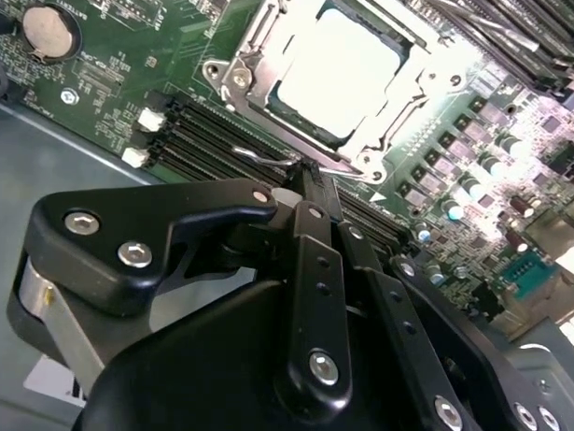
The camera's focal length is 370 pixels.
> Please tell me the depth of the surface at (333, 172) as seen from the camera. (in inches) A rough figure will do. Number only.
7
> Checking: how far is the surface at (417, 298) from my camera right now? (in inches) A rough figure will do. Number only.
4
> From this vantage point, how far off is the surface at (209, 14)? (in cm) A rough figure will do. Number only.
16
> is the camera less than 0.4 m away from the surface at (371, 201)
yes
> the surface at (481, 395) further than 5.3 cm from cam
yes
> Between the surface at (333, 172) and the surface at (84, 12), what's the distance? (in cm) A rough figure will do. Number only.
13
